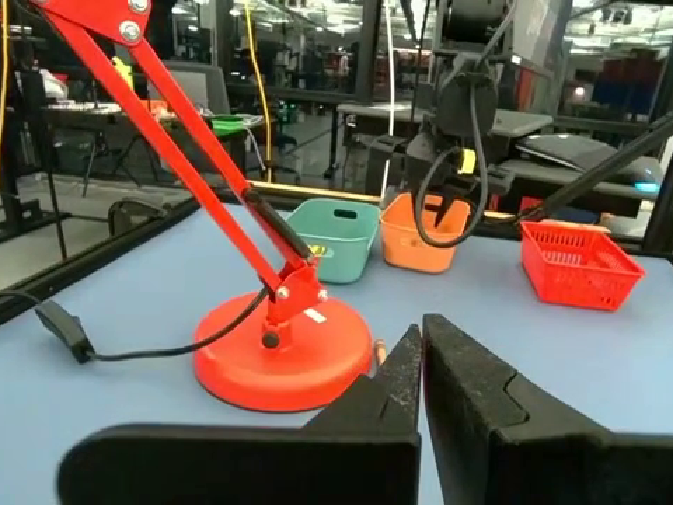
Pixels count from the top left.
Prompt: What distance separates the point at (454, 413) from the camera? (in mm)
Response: Roughly 74 millimeters

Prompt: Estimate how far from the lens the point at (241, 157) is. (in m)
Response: Roughly 2.305 meters

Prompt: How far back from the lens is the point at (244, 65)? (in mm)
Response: Roughly 3222 millimeters

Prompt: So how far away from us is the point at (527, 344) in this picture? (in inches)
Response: Roughly 17.0 inches

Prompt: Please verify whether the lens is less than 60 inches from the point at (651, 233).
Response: Yes

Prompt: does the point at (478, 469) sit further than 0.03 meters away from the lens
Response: Yes

